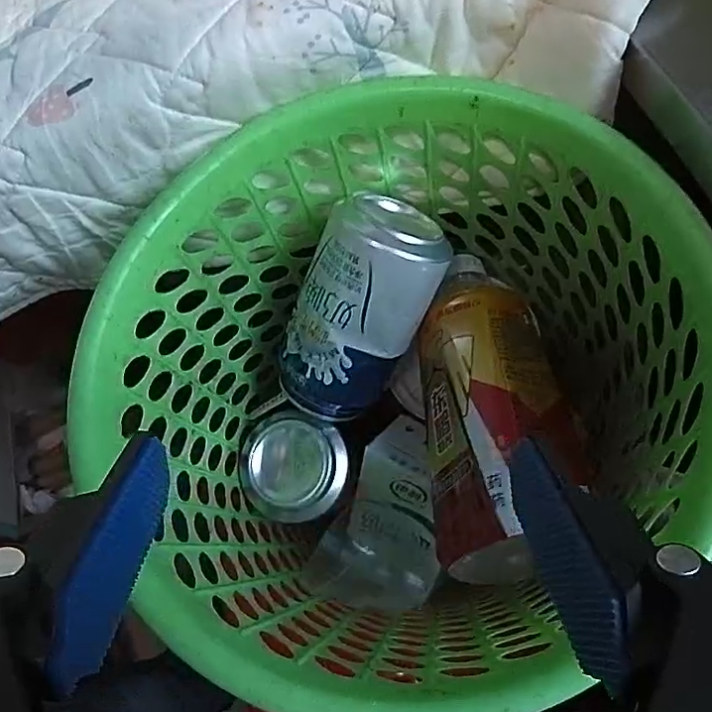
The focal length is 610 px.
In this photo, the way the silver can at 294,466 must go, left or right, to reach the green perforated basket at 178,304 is left.
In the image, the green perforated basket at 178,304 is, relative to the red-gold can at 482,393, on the left.
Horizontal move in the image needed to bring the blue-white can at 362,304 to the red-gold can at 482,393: right.
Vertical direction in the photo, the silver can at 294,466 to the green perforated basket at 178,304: up.
